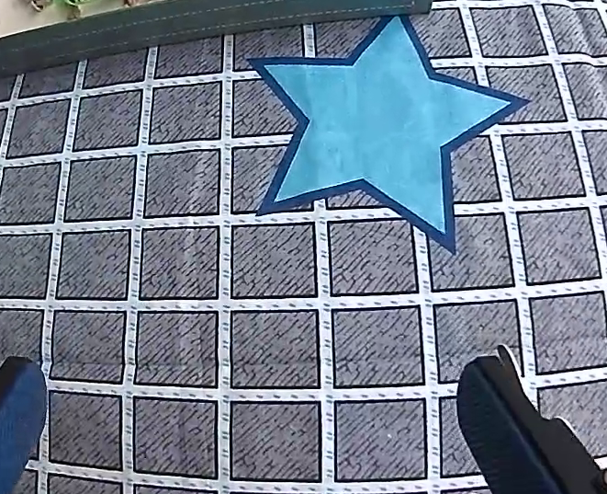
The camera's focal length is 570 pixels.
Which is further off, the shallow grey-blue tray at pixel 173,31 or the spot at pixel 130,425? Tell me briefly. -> the shallow grey-blue tray at pixel 173,31
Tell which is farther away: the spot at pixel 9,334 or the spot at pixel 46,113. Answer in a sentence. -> The farther one is the spot at pixel 46,113.
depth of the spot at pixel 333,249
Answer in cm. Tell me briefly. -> 24.9 cm.
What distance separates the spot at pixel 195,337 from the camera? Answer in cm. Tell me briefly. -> Looks like 24.2 cm.
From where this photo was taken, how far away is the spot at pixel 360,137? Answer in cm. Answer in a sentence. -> The spot at pixel 360,137 sits about 26.4 cm away.
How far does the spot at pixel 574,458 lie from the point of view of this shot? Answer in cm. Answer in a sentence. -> The camera is 8.0 cm from the spot at pixel 574,458.
